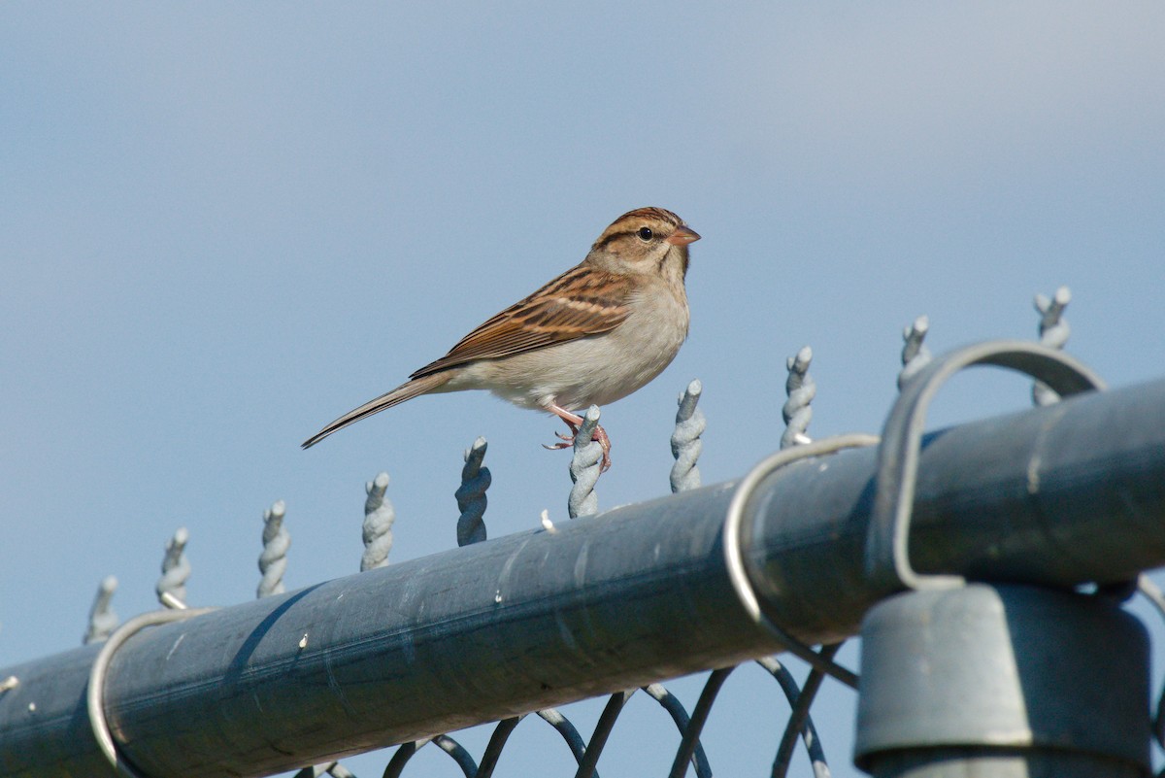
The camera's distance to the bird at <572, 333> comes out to 0.70 meters.
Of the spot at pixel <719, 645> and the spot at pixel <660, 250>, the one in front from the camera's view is the spot at pixel <719, 645>.
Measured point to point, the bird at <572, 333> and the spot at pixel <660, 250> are 0.06 meters apart.
